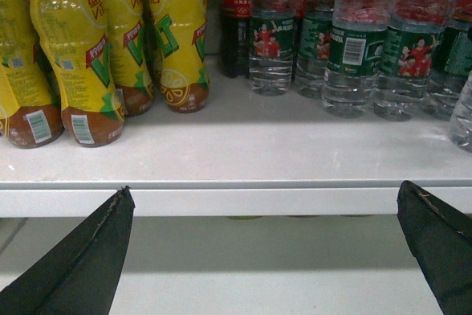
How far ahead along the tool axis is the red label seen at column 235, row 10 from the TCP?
16.8 in
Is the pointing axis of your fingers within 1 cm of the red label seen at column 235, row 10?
nope
